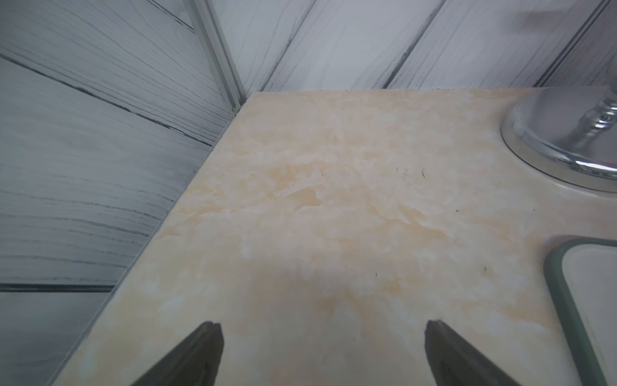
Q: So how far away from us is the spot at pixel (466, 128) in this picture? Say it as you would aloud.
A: two hundred seventy-six millimetres
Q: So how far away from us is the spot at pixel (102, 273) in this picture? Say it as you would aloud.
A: two hundred forty-six millimetres
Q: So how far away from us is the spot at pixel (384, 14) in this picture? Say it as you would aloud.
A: three hundred thirteen millimetres
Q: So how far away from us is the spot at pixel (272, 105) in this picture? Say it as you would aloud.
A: three hundred fifty-seven millimetres
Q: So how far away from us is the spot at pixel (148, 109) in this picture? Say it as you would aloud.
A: two hundred ninety-four millimetres
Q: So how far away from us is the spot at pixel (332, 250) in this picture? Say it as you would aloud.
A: one hundred ninety-three millimetres
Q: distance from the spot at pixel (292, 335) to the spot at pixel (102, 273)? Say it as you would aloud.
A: two hundred forty-four millimetres
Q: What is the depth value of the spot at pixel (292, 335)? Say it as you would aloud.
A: one hundred fifty-six millimetres
